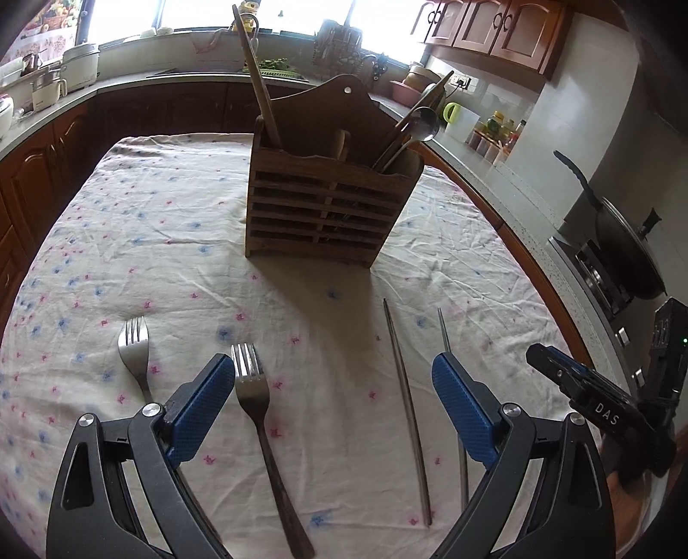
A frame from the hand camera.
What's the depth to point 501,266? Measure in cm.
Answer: 40.2cm
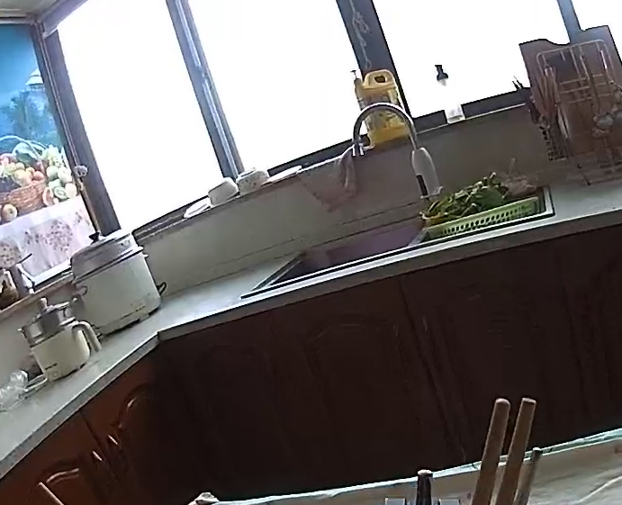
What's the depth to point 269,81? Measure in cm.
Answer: 202.7cm
